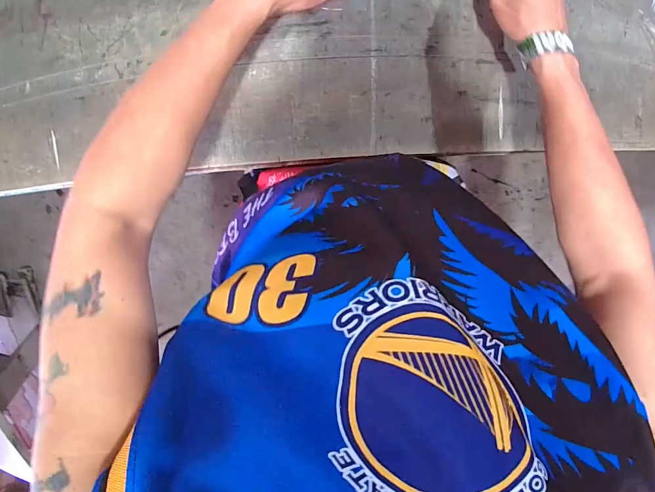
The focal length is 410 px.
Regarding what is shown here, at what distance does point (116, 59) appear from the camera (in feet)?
1.334

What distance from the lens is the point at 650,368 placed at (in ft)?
0.713

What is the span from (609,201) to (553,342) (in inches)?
6.76

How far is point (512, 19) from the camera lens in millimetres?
305

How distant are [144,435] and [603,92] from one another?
2.076ft

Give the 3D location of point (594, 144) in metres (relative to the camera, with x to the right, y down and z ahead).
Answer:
(0.238, -0.087, 0.297)

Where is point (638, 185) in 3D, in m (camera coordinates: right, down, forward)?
(1.316, -0.223, 1.337)

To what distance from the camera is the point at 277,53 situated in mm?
421

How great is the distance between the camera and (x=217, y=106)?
0.441 meters

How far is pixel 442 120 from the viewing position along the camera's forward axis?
464 mm

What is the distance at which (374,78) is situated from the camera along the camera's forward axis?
1.437ft

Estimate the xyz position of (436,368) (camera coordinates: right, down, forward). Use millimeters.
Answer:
(50, 59, 183)

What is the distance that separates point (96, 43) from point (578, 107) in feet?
1.788

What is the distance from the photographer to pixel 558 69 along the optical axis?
29.5 centimetres

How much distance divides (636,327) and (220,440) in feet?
0.968

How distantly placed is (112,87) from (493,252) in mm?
455

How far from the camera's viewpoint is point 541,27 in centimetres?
29.3
